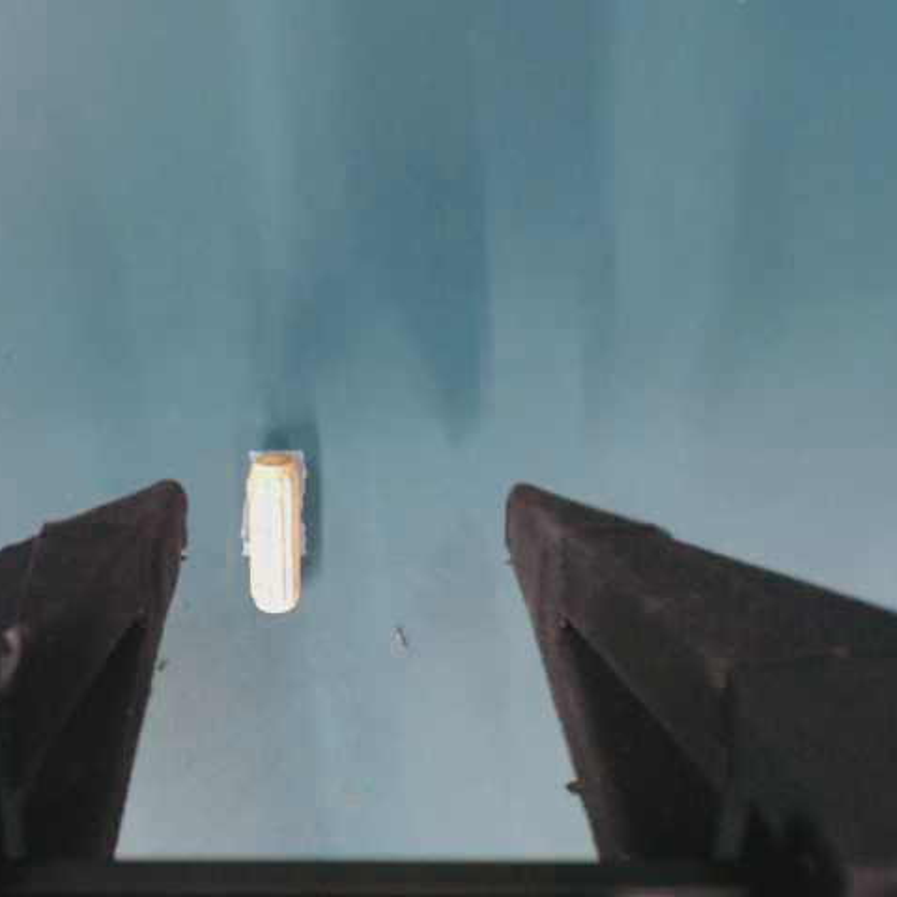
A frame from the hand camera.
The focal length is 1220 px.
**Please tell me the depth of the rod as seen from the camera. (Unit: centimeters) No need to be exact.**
18 cm

